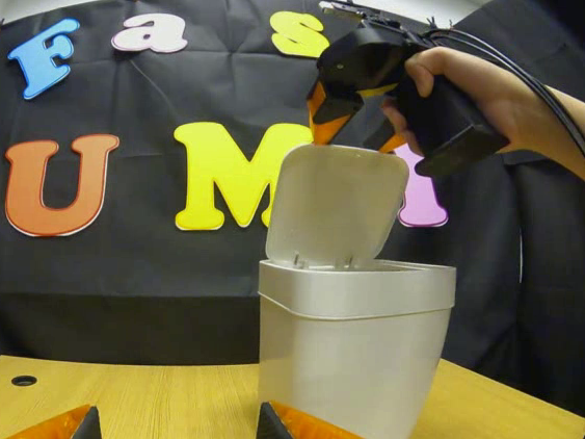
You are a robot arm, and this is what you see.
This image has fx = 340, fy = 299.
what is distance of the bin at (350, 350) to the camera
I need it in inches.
Depth: 10.2 inches.

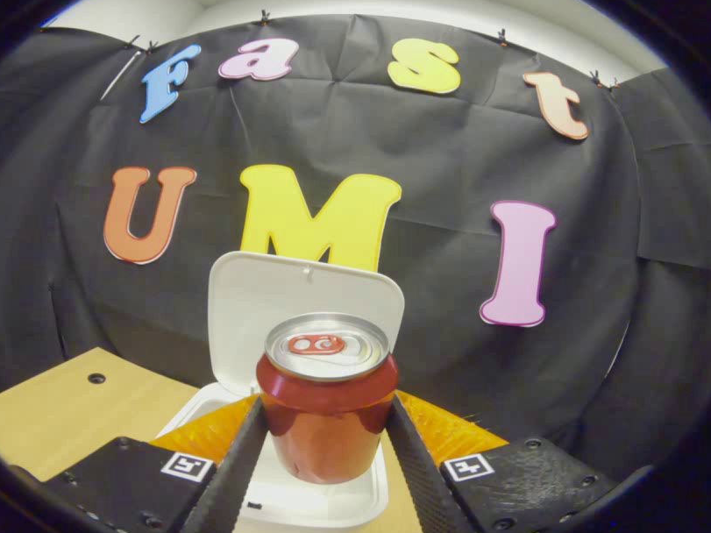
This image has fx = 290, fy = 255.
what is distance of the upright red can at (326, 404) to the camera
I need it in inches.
Depth: 3.6 inches.

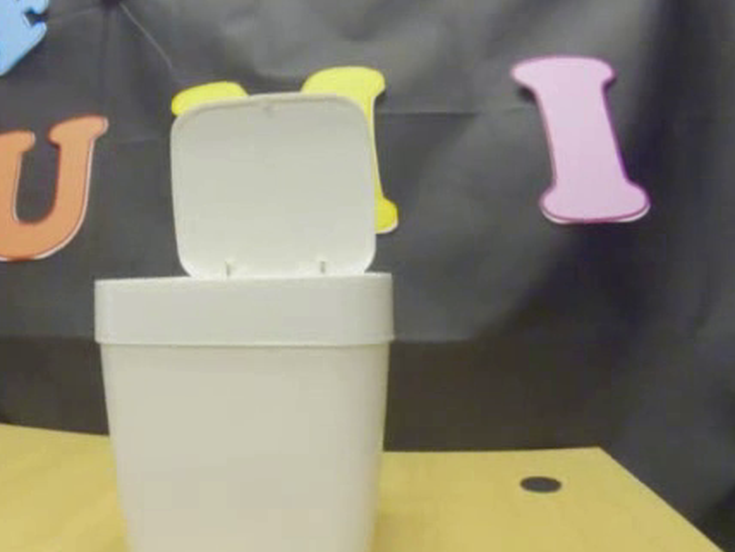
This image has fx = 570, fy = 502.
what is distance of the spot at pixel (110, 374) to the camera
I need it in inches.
Depth: 12.9 inches.

